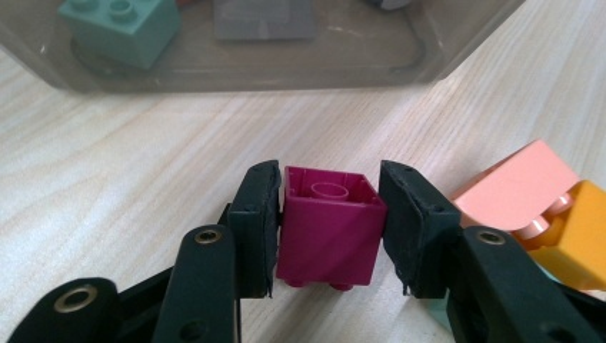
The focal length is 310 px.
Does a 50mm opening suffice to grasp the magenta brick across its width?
Yes

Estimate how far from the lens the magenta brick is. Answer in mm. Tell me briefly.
85mm, roughly.

